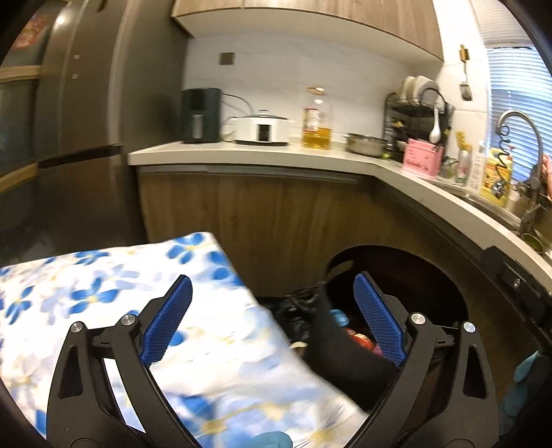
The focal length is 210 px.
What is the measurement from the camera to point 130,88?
569 millimetres

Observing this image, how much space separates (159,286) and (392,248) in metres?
0.398

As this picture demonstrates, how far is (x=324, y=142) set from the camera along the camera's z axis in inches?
40.25

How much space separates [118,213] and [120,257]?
439mm

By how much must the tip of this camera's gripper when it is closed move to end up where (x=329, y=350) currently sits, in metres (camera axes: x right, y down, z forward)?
(0.062, 0.109, 0.062)

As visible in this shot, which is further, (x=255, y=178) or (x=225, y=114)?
(x=225, y=114)

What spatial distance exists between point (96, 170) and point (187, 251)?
1.924 feet

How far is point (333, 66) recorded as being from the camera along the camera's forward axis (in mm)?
1027

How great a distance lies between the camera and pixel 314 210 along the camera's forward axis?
2.680 ft

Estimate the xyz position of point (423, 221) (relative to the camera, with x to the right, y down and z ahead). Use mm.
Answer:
(407, 5, 468)

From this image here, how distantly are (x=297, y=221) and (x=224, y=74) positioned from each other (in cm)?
99.8

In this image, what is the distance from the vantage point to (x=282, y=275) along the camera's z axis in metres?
0.949

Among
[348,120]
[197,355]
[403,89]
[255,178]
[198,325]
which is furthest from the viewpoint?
[348,120]

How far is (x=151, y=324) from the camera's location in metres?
0.067

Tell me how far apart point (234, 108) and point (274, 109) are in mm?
244

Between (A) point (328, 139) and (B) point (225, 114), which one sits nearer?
(A) point (328, 139)

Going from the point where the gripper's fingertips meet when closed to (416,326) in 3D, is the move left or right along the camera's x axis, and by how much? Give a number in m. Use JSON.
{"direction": "right", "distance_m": 0.057}

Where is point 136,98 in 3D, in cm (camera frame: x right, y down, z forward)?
(-57.4, -51.0, 63.2)

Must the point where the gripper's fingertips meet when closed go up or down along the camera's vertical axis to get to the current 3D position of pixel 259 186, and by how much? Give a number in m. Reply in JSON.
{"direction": "up", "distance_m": 0.156}

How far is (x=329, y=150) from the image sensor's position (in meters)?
1.011

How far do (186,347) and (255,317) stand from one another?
4.18 inches

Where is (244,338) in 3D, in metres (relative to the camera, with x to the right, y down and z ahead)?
(-0.037, 0.151, 0.235)

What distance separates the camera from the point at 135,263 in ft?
1.132

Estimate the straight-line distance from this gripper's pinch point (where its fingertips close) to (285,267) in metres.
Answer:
0.821

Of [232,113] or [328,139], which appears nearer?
[328,139]

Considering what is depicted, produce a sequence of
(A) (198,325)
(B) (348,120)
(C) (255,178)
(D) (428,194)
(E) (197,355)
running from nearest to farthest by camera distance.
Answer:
(E) (197,355) → (A) (198,325) → (D) (428,194) → (C) (255,178) → (B) (348,120)

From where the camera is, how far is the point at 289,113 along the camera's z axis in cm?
115.0
